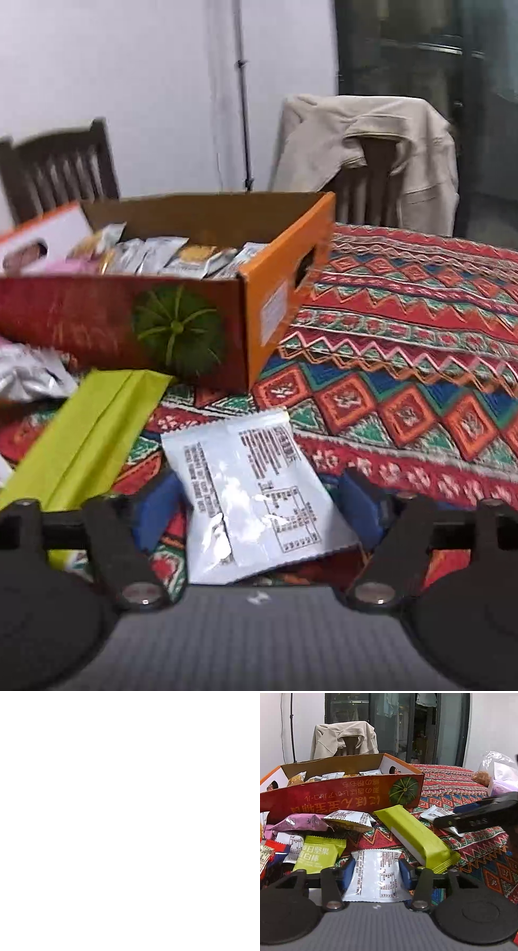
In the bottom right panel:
Question: Is the long green bar at pixel column 417, row 836 nearer to the point the photo was taken from than the white snack packet at pixel column 377, row 875?
[A] No
[B] Yes
Answer: [A] No

Question: Could you estimate how far the beige jacket at pixel column 341, row 741 is from the camera?
[A] 985 mm
[B] 587 mm
Answer: [A] 985 mm

Question: How far is the spot at pixel column 423, row 809 from me, looking through this camera?
[A] 281 mm
[B] 191 mm
Answer: [A] 281 mm

Question: What's the distance between the beige jacket at pixel column 341, row 741 and the long green bar at pixel column 417, row 836?
[A] 2401 mm
[B] 11389 mm
[C] 1102 mm
[D] 5229 mm
Answer: [C] 1102 mm

Question: Depth reading at the spot at pixel column 435, row 831?
[A] 225 mm
[B] 159 mm
[C] 320 mm
Answer: [A] 225 mm

